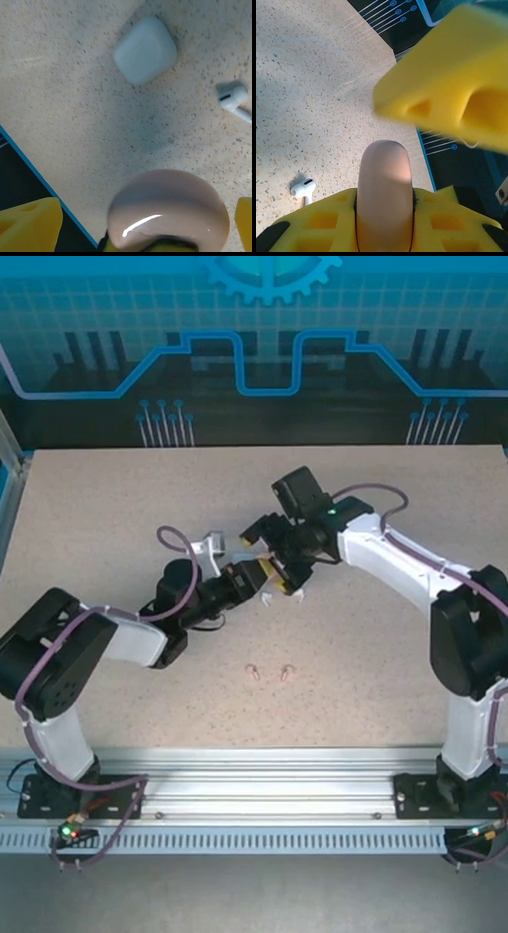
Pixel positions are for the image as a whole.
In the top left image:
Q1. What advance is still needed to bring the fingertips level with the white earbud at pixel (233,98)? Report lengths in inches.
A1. 3.4

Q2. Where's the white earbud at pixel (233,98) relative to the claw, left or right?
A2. right

